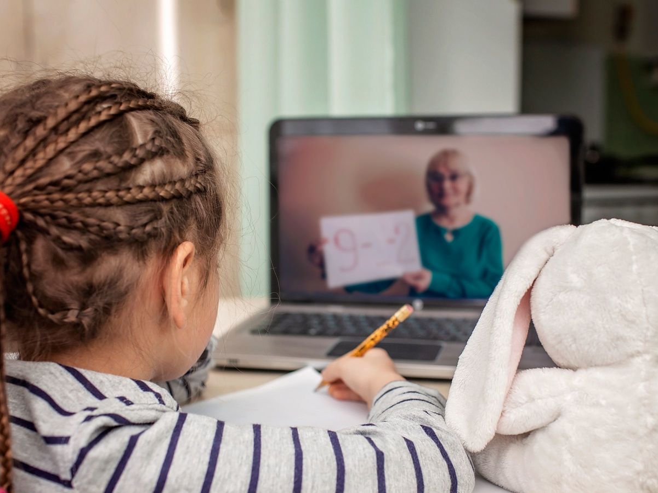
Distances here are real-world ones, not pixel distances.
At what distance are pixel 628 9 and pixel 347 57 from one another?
6.48 ft

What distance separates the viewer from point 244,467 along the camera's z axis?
15.7 inches

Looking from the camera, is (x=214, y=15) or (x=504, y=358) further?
(x=214, y=15)

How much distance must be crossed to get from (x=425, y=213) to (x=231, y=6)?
40.6 inches

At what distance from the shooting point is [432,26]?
59.0 inches

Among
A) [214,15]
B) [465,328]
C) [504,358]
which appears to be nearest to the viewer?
[504,358]

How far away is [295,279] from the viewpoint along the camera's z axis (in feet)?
3.15

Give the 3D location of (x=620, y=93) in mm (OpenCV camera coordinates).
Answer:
(1250, -654, 2827)

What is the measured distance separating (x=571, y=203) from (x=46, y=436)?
0.72 m

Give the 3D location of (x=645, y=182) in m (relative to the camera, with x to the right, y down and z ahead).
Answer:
(1.21, -0.24, 2.53)

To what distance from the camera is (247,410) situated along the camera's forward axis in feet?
2.02

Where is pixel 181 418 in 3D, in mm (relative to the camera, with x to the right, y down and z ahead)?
(-92, 108, 415)

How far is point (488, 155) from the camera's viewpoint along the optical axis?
91 centimetres

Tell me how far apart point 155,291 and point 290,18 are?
1.00 metres

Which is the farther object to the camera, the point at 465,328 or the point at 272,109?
the point at 272,109

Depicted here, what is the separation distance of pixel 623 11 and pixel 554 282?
2772 millimetres

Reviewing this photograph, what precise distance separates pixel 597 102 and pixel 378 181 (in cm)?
222

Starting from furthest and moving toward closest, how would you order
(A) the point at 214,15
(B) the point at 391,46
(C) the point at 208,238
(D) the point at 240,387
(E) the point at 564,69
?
(E) the point at 564,69
(A) the point at 214,15
(B) the point at 391,46
(D) the point at 240,387
(C) the point at 208,238

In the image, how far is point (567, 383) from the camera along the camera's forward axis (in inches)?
16.1

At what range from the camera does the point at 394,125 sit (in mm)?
938

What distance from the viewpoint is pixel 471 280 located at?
2.99 ft

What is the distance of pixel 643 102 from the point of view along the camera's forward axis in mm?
2853

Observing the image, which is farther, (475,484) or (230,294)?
(230,294)
